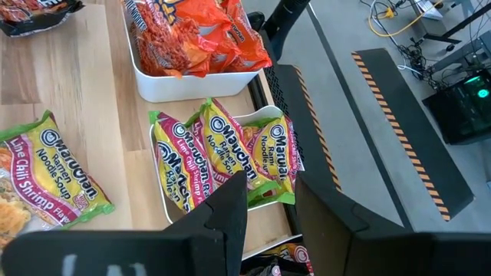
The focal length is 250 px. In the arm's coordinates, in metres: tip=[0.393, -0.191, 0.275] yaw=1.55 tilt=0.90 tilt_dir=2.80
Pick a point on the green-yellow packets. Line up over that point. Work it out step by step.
Green-yellow packets: at (222, 156)
Spot straight below the gripper: (180, 240)
Gap right in the picture ≈ 0.029 m
Gap up in the picture ≈ 0.095 m
Picture right, in the arm's axes = (cos(yaw), sin(yaw)) = (cos(1.55), sin(1.55)) = (0.021, 1.000)
Picture up, in the arm's axes = (-sin(yaw), cos(yaw)) = (-1.000, 0.021)
Move = gap right · picture right + gap up · picture up = 0.029 · (0.021, 1.000) + 0.095 · (-1.000, 0.021) = (-0.094, 0.031) m
New position = tip + move = (0.393, -0.191) + (-0.094, 0.031) = (0.299, -0.160) m
Length of the move = √((-0.094)² + 0.031²) = 0.099 m
Lined up already (within 0.02 m)? 0.099 ≥ 0.02, so no
